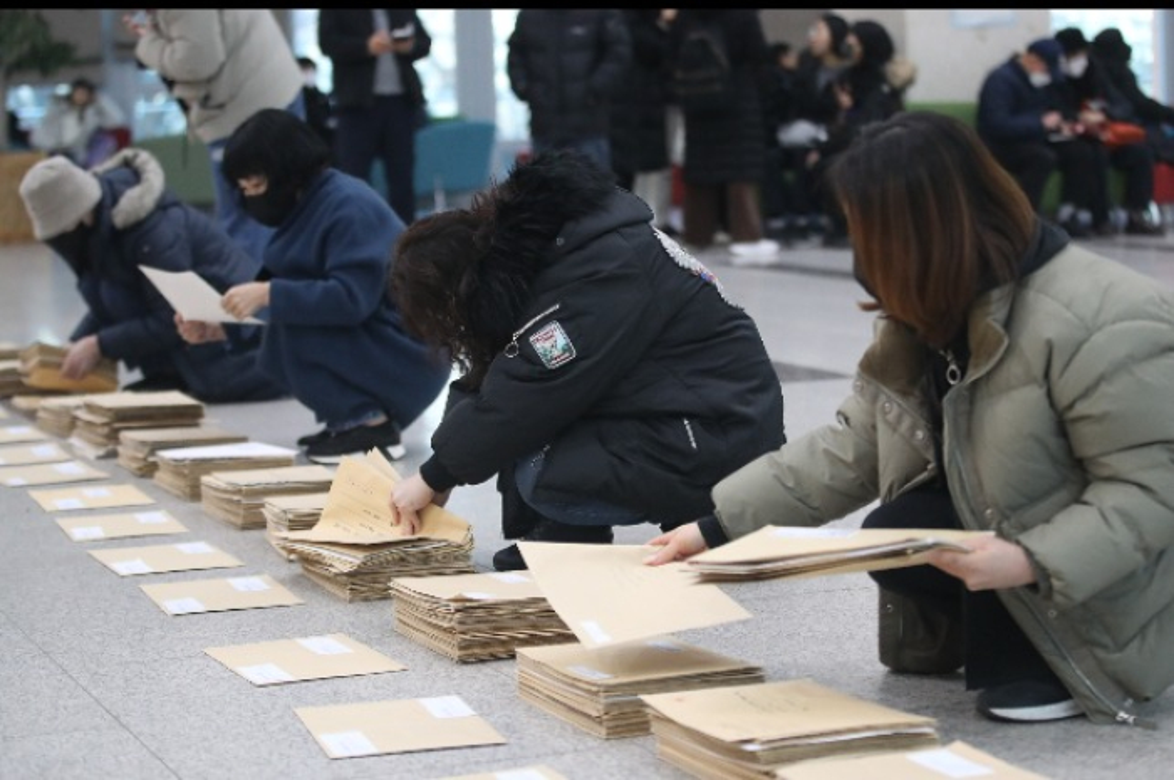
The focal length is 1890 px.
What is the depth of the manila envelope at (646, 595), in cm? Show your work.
Edge pixels: (518, 543), (751, 615)
Actual size ~ 33.3 cm
Size in the image = sqrt((751 - 518)**2 + (615 - 543)**2) = 244 px
Depth = focal length * actual size / size in the image = 1890 * 33.3 / 244 = 257.9 cm
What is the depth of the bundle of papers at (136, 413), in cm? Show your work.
Edge pixels: (71, 430), (204, 411)
Actual size ~ 37.9 cm
Size in the image = sqrt((204 - 71)**2 + (430 - 411)**2) = 134 px
Depth = focal length * actual size / size in the image = 1890 * 37.9 / 134 = 534.6 cm
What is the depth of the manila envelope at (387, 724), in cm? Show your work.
Edge pixels: (296, 709), (503, 742)
Actual size ~ 30.0 cm
Size in the image = sqrt((503 - 296)**2 + (742 - 709)**2) = 210 px
Depth = focal length * actual size / size in the image = 1890 * 30.0 / 210 = 270.0 cm
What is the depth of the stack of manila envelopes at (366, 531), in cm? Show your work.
Edge pixels: (343, 459), (467, 572)
Actual size ~ 31.8 cm
Size in the image = sqrt((467 - 343)**2 + (572 - 459)**2) = 168 px
Depth = focal length * actual size / size in the image = 1890 * 31.8 / 168 = 357.8 cm
